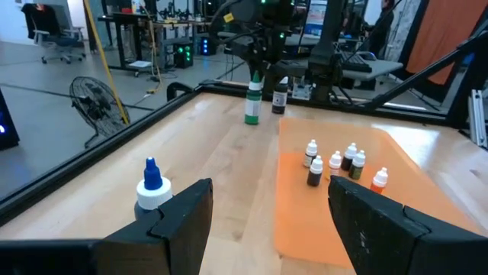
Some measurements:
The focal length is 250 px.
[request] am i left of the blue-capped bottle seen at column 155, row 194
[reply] no
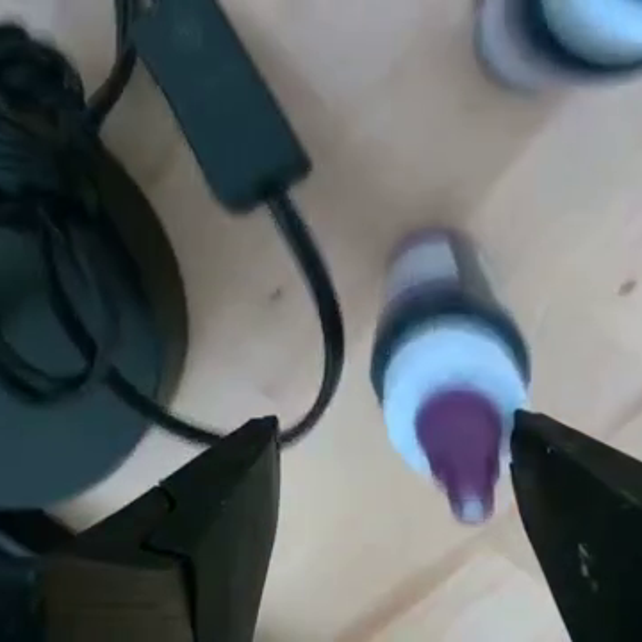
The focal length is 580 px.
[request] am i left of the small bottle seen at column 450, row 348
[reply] yes
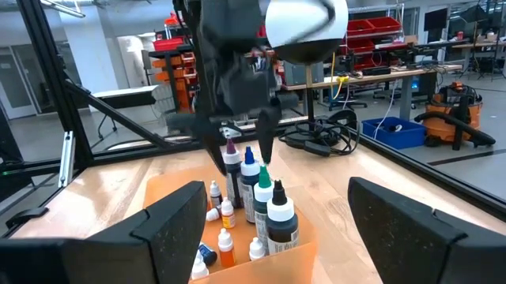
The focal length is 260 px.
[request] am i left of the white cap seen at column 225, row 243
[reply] no
